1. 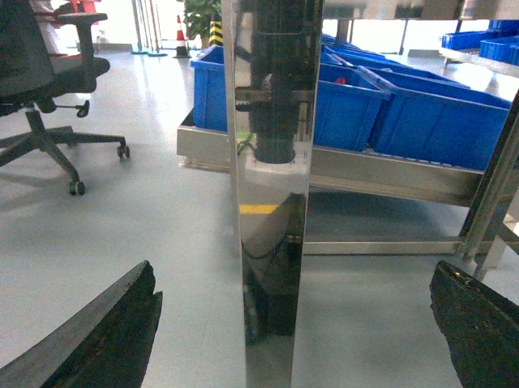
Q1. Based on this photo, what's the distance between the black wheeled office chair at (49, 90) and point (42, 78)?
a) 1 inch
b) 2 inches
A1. b

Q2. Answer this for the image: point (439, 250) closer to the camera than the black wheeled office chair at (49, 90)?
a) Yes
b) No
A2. a

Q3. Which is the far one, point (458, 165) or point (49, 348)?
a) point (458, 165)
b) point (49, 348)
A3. a

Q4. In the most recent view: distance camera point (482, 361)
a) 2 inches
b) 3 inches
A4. b

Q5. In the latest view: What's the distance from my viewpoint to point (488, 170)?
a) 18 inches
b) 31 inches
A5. b

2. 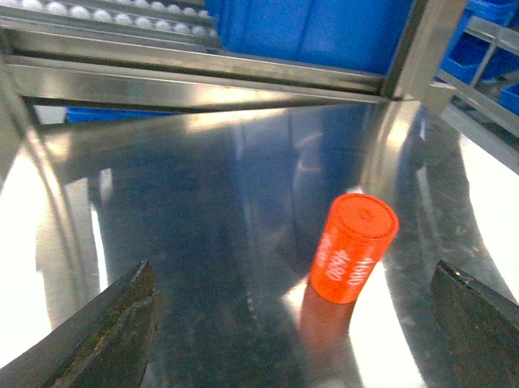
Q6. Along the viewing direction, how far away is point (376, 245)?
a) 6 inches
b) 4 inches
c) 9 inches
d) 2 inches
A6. c

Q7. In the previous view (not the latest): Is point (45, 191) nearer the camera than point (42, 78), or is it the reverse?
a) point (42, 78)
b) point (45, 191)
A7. a

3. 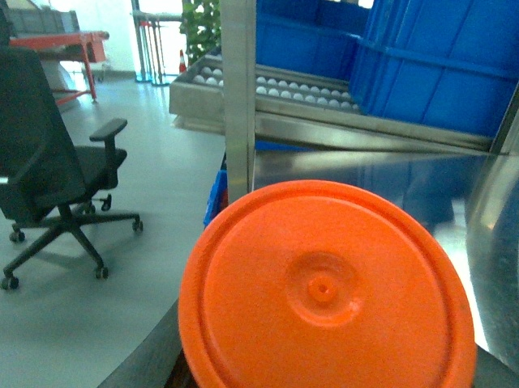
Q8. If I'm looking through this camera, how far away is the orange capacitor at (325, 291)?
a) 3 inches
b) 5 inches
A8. a

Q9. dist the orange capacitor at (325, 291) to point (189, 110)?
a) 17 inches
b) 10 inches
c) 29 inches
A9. c

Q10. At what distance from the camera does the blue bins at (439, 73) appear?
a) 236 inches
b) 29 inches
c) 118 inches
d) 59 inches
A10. b

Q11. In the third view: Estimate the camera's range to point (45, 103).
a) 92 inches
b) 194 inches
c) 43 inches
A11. c

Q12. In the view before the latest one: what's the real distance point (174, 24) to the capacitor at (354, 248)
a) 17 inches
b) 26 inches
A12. b

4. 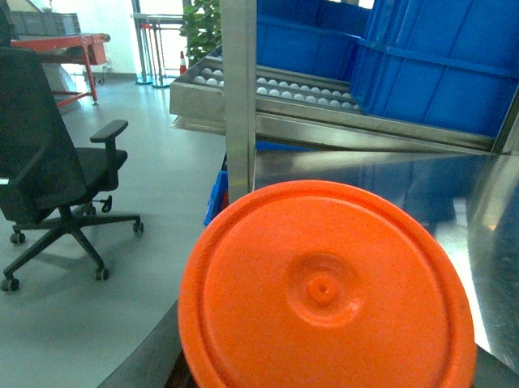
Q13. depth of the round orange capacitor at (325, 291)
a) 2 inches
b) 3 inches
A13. b

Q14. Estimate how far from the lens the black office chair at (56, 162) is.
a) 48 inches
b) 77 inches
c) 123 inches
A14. a

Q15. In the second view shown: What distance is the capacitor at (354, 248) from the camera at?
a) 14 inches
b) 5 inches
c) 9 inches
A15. c

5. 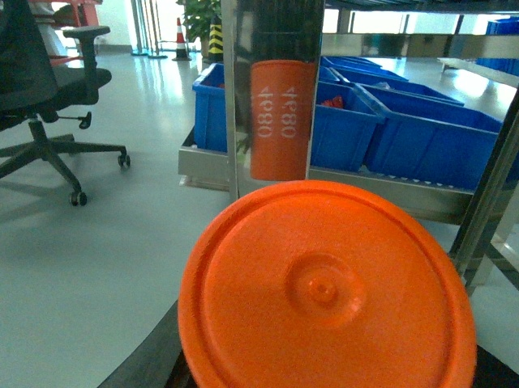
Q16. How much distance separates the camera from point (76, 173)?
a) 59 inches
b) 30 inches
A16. a

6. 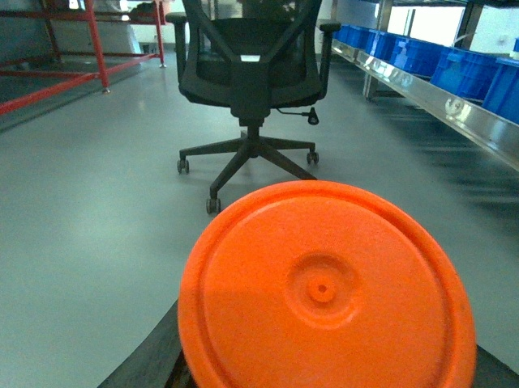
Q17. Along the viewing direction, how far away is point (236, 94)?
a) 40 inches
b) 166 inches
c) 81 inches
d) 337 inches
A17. a

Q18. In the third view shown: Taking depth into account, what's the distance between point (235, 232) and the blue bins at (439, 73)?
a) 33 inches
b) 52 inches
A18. a

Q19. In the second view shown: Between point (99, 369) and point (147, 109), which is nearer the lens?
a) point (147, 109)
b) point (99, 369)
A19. b

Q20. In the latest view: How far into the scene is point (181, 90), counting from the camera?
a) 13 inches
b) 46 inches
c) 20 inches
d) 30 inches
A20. b

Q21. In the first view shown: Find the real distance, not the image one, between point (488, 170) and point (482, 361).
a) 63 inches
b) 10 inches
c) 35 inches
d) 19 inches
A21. c

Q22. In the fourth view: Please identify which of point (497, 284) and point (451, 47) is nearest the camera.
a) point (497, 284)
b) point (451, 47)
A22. a

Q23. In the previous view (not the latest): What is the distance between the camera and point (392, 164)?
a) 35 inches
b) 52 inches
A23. a

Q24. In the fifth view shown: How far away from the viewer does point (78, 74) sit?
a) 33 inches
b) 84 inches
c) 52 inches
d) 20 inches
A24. c

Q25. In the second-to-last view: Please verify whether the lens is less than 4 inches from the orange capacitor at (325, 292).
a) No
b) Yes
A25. b

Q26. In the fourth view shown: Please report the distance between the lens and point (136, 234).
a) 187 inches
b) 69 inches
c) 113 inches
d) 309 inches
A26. b

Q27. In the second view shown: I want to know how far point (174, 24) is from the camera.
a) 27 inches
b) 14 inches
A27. a

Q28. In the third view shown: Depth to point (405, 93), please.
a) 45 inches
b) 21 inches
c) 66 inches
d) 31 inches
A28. d

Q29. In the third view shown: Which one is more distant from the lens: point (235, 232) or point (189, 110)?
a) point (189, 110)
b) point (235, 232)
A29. a

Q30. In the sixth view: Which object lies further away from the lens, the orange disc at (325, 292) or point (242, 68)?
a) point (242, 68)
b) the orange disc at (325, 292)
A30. a

